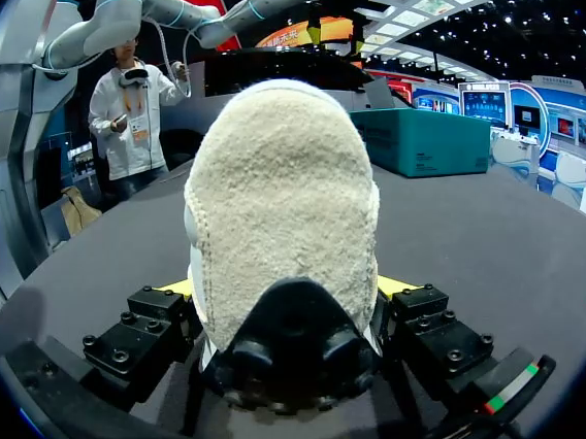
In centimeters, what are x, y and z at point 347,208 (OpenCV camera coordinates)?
(1.6, -0.3, 6.3)

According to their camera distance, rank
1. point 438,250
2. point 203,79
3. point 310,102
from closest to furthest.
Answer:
point 310,102 < point 438,250 < point 203,79

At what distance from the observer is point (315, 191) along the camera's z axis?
0.06 metres

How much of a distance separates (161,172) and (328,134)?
131.2 cm

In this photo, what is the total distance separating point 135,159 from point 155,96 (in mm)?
394

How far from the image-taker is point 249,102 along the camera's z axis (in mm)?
58

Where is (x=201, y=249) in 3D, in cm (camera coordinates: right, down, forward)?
(-2.8, 1.0, 6.2)

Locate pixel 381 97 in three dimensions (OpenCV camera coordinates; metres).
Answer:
(0.359, -0.480, 0.726)

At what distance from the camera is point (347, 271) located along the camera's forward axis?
0.07 m

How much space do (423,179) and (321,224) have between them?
1.350ft

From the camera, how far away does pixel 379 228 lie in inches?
8.97

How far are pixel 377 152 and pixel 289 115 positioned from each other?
1.712 feet

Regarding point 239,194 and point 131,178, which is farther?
point 131,178

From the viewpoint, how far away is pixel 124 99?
756 millimetres

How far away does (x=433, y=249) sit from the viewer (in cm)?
17.7

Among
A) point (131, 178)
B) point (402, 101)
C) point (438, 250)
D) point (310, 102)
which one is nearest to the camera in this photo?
point (310, 102)

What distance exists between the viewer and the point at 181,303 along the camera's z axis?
76mm

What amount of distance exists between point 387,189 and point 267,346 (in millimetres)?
342

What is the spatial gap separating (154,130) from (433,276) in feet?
4.40

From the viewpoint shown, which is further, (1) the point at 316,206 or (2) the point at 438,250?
(2) the point at 438,250

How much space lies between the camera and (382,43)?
4309mm

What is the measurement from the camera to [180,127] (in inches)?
87.76

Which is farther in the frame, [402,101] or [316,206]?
[402,101]
